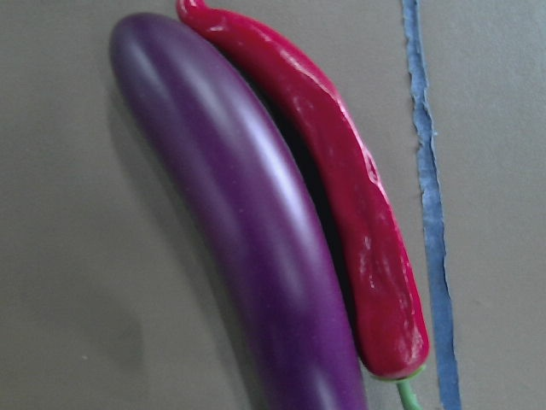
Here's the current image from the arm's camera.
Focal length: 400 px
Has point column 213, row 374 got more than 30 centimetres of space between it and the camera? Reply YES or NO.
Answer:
NO.
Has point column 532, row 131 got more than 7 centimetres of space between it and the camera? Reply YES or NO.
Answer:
YES.
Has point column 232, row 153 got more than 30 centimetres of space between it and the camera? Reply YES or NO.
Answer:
NO.
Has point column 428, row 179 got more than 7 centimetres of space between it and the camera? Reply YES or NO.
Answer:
YES.
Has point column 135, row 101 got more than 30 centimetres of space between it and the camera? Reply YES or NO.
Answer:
NO.
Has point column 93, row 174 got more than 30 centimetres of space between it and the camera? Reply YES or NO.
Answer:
NO.
